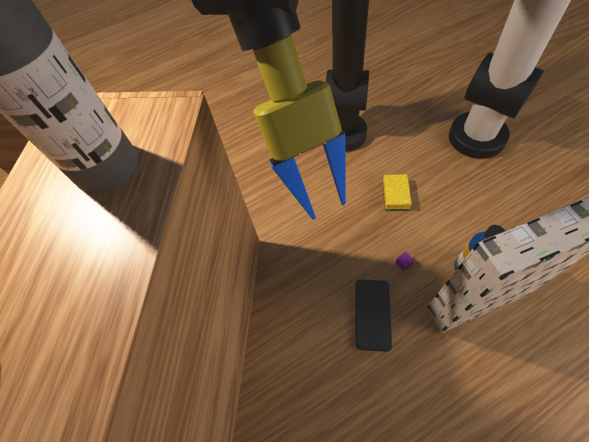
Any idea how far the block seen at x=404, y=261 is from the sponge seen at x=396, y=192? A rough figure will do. Approx. 0.17 meters
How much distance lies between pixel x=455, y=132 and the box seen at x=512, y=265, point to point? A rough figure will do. Approx. 0.54 meters
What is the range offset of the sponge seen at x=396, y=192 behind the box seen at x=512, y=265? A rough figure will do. Approx. 0.38 meters
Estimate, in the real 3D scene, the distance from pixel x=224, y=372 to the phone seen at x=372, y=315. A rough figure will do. Approx. 0.31 meters
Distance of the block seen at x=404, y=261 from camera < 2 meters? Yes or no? Yes
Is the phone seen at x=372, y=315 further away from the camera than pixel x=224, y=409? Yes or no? Yes
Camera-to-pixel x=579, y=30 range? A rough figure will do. Approx. 1.11 meters
